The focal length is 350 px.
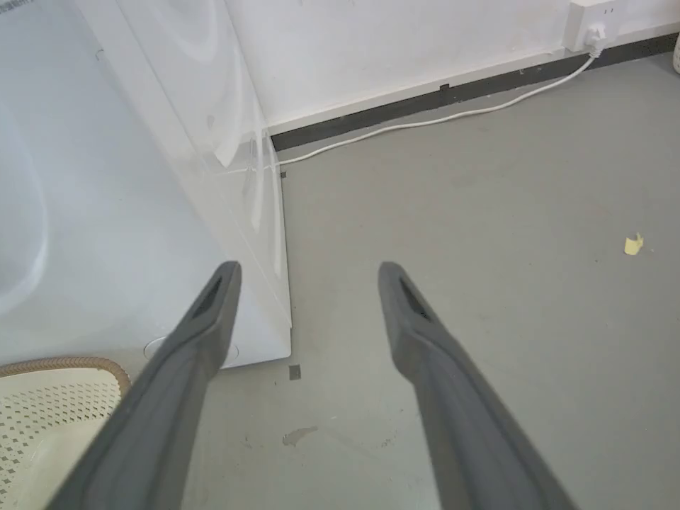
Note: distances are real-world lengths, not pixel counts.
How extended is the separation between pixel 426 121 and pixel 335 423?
25.01 inches

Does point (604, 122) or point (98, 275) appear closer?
point (98, 275)

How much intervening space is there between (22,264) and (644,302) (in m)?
0.704

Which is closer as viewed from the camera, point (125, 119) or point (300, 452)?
point (125, 119)

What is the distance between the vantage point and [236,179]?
1.253 feet

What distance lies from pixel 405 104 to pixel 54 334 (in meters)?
0.750

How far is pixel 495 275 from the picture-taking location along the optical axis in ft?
1.740

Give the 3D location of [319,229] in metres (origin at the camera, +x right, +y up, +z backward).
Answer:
(-0.039, 0.049, -0.643)

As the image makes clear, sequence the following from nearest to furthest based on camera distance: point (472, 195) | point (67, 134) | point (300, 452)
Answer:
1. point (67, 134)
2. point (300, 452)
3. point (472, 195)

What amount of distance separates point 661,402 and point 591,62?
0.705 meters

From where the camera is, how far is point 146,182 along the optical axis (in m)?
0.221

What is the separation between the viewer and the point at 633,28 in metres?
0.751

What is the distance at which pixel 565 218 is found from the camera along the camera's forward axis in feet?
1.873

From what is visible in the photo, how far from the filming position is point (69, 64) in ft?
0.528

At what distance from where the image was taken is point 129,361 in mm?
403

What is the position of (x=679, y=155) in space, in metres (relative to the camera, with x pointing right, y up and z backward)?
(0.561, 0.165, -0.611)

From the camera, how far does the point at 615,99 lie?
719 millimetres
